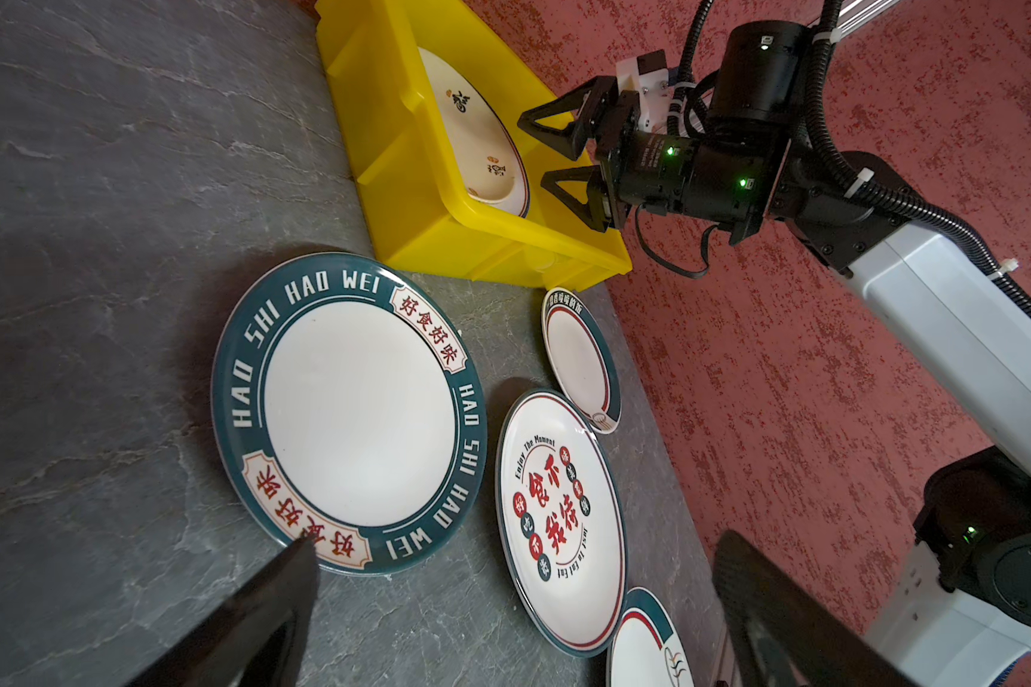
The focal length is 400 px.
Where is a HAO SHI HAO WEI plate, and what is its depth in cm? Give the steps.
Position in the image: (347, 401)
Edge pixels: (349, 254), (349, 573)
Size in pixels = 573 - 254 = 319 px
Physical size ≈ 17.6 cm
Depth = focal length · physical size / size in pixels = 400 · 17.6 / 319 = 22.1 cm
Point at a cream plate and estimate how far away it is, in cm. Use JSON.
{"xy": [646, 653], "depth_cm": 40.3}
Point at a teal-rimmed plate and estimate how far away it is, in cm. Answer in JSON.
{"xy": [578, 352], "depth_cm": 53.4}
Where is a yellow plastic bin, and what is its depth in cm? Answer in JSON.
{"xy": [387, 13], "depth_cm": 27.1}
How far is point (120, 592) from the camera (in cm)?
14.9
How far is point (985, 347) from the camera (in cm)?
24.2
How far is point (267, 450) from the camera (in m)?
0.196
